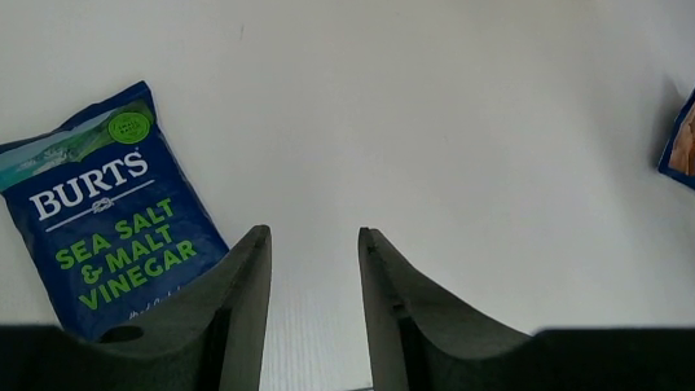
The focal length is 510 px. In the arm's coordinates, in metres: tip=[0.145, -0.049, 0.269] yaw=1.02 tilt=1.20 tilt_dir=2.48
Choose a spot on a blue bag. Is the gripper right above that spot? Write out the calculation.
Blue bag: pixel (118, 231)
Spot straight below the gripper: (224, 297)
Offset right in the image ≈ -0.080 m
Offset up in the image ≈ 0.041 m
Image right, in the arm's axes = (cos(yaw), sin(yaw)) = (cos(1.02), sin(1.02)) = (0.523, 0.852)
Image up, in the arm's axes = (-sin(yaw), cos(yaw)) = (-0.852, 0.523)
Move = offset right × image right + offset up × image up = -0.080 × (0.523, 0.852) + 0.041 × (-0.852, 0.523) = (-0.077, -0.047) m
New position = tip + move = (0.145, -0.049) + (-0.077, -0.047) = (0.068, -0.096) m
Length of the move = √((-0.077)² + (-0.047)²) = 0.090 m
Lined up (within 0.02 m)? 0.090 ≥ 0.02, so no
